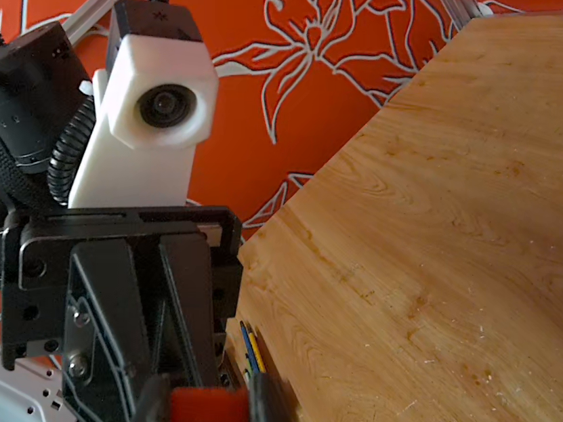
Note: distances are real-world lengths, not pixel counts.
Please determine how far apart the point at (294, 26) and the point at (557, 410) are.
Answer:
Around 23.1 inches.
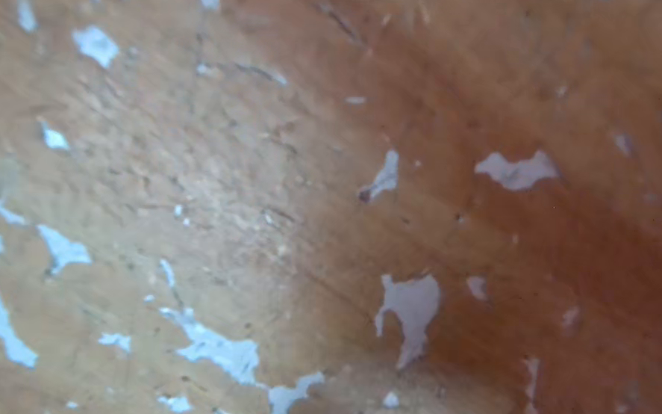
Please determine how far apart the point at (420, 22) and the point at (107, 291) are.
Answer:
Around 2.8 inches.
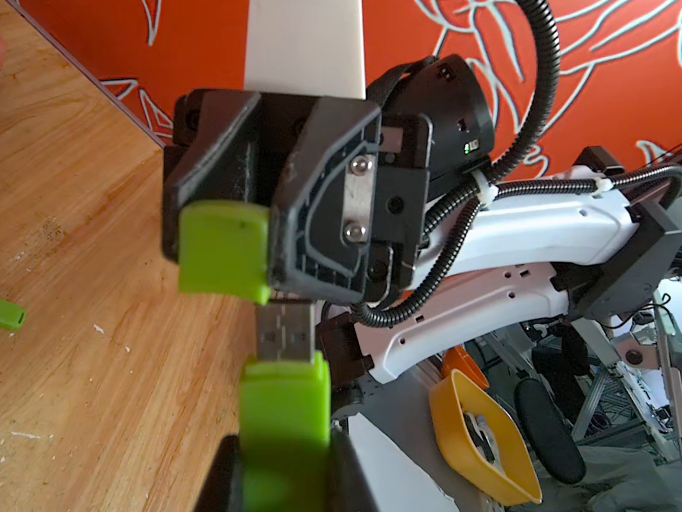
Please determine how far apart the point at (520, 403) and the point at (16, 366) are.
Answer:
Around 70.0 inches.
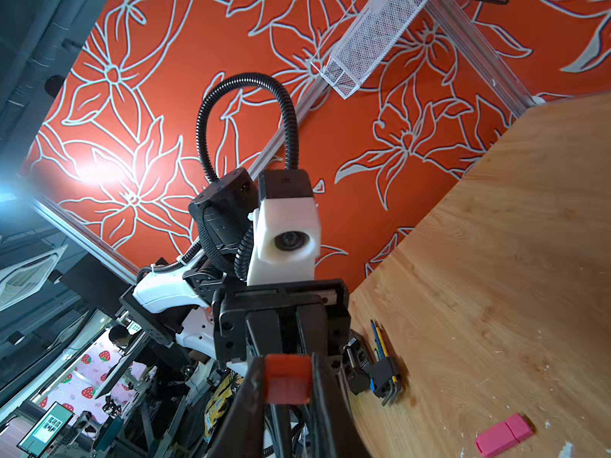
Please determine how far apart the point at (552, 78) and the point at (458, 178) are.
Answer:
Around 10.3 inches.
